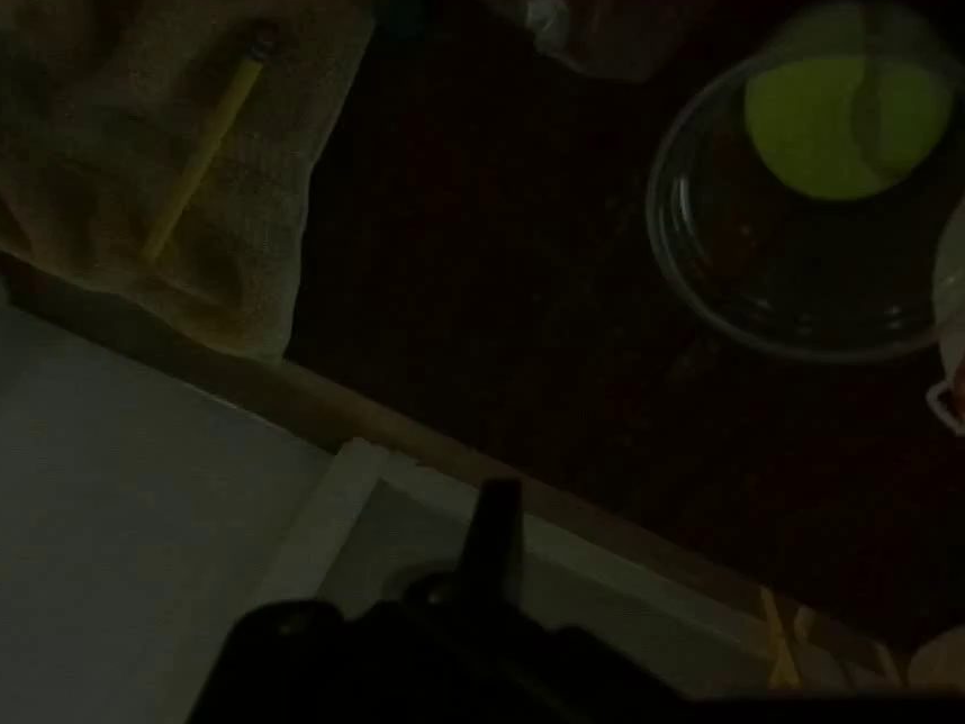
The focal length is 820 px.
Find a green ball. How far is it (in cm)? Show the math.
Pixel: (840, 135)
Opposite edges: (745, 127), (946, 127)
Span in the image = 946 - 745 = 201 px
Physical span ≈ 7.1 cm
Distance = focal length * physical span / span in the image = 820 * 7.1 / 201 = 29.0 cm
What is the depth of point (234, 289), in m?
0.44
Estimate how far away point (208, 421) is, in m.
1.83
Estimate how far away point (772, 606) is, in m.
1.51
